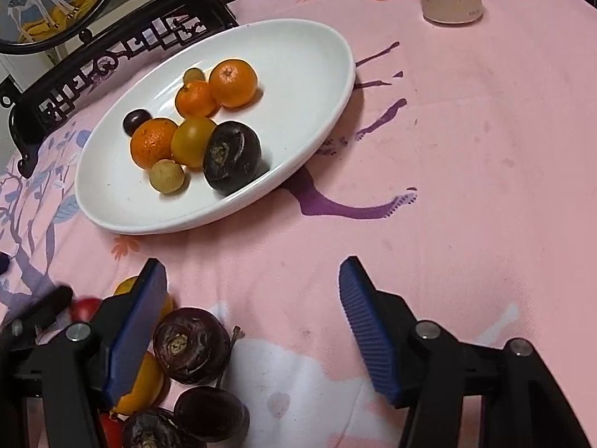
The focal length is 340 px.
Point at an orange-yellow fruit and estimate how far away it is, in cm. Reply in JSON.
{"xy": [150, 144], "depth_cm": 25.2}
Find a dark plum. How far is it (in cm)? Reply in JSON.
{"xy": [190, 342], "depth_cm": 15.0}
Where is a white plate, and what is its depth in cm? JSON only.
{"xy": [304, 64], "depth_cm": 28.4}
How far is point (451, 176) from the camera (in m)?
0.168
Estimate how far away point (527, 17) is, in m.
0.219
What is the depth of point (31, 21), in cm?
36.7
